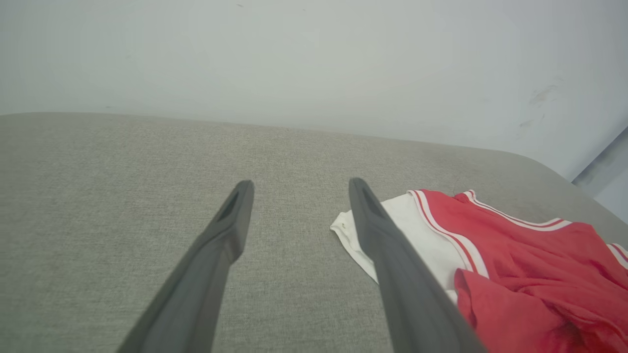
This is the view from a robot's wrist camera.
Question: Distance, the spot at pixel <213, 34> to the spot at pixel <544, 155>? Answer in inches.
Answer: 42.9

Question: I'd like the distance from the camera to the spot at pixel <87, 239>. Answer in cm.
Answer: 18.9

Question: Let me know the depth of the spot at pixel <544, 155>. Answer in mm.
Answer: 815

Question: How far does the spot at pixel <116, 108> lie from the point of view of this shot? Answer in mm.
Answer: 500

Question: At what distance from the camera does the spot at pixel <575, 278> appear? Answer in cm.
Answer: 19.6

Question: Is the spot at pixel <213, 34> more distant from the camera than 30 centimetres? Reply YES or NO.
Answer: YES

